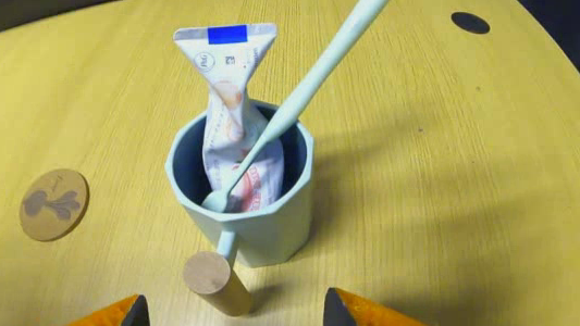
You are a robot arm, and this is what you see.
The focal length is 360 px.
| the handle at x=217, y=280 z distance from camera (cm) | 13.5 |
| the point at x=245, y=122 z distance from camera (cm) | 16.7 |
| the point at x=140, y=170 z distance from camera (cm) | 28.9 |
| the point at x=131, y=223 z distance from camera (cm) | 25.8 |
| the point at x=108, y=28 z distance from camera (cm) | 44.5 |
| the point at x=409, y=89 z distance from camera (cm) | 32.1 |
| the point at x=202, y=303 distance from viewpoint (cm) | 21.9 |
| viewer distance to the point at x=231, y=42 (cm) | 14.7 |
